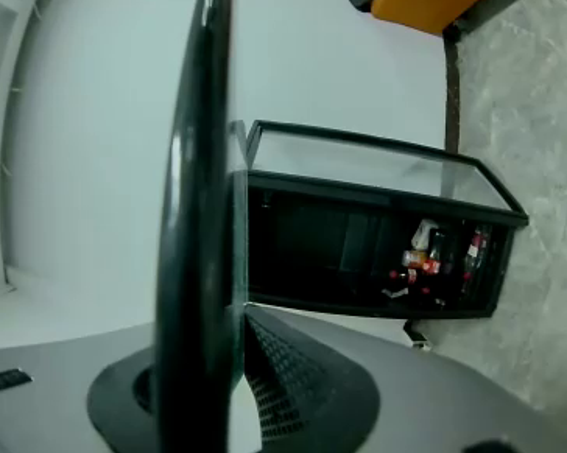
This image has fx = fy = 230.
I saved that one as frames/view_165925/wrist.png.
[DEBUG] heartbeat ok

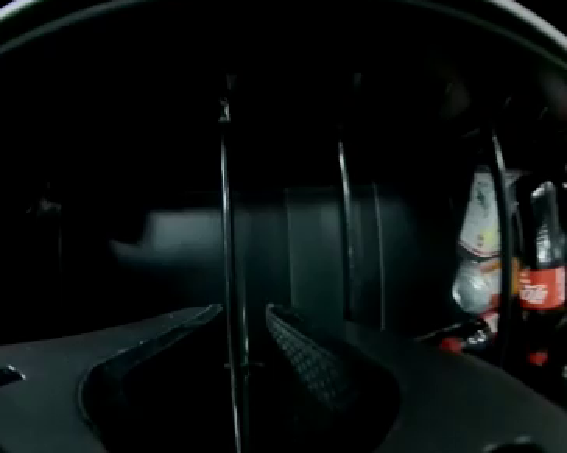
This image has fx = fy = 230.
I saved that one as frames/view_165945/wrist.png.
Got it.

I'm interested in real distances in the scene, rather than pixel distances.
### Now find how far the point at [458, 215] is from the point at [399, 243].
about 11.5 cm

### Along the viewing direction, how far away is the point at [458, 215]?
about 35.9 cm

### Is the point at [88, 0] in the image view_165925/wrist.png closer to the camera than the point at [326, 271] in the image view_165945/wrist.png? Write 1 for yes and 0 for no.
0

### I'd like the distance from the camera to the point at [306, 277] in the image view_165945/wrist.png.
about 35.0 cm

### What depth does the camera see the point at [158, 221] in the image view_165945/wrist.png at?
about 31.3 cm

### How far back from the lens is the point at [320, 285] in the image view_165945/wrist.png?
about 35.3 cm

